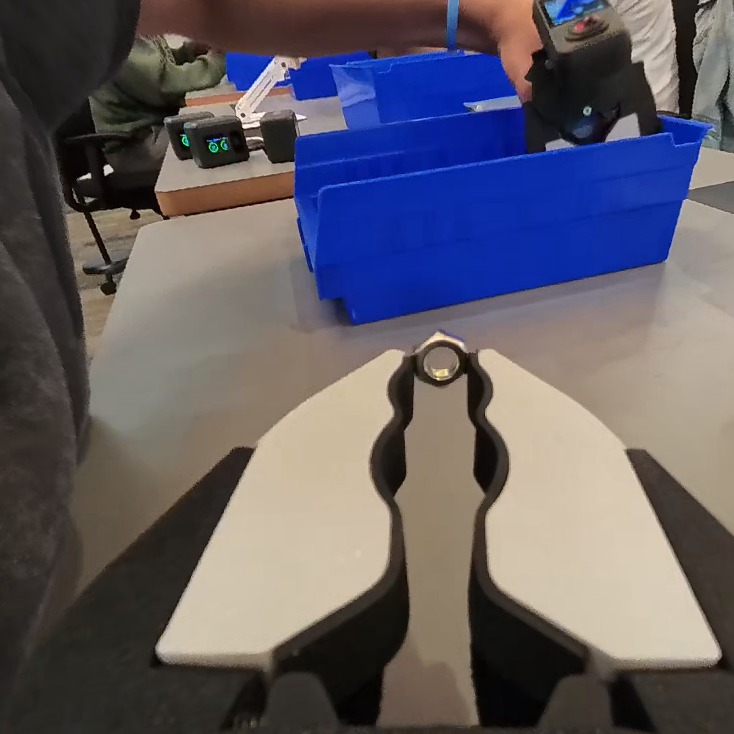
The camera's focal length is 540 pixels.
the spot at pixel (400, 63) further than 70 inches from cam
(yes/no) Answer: No
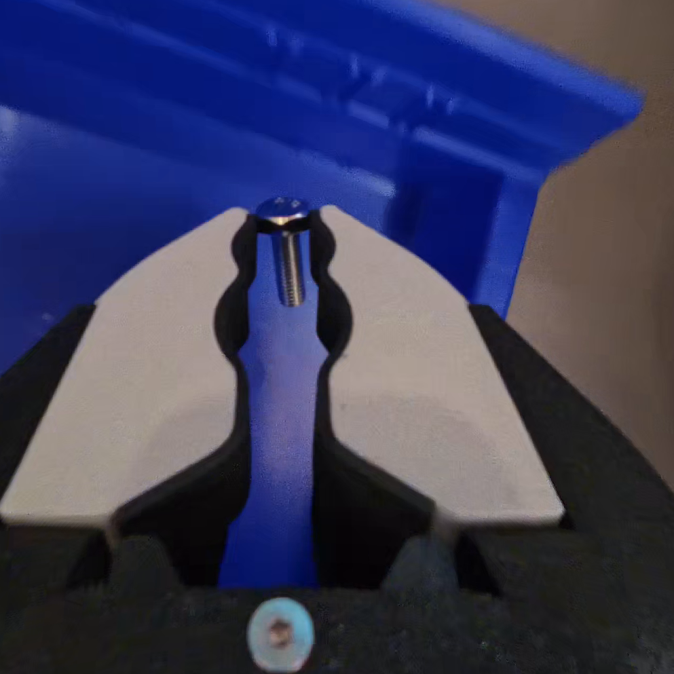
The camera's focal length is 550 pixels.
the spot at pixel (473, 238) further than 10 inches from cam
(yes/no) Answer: No
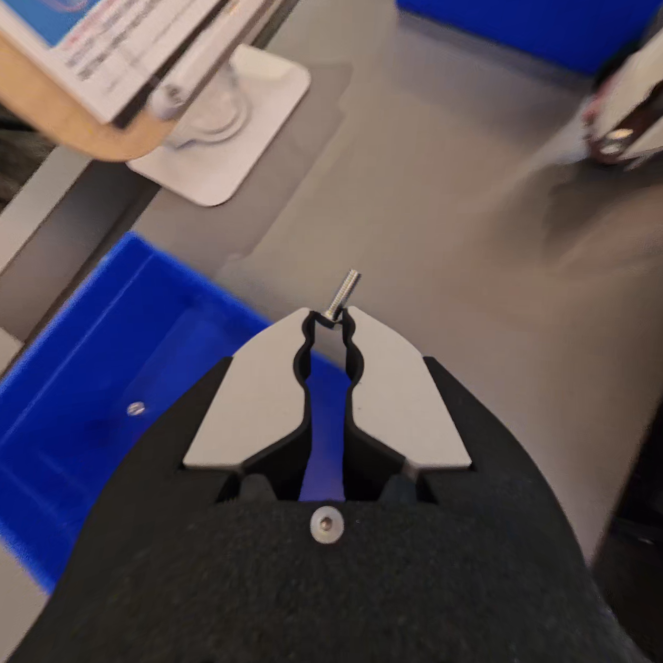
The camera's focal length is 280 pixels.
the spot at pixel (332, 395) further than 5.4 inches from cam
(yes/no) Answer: Yes
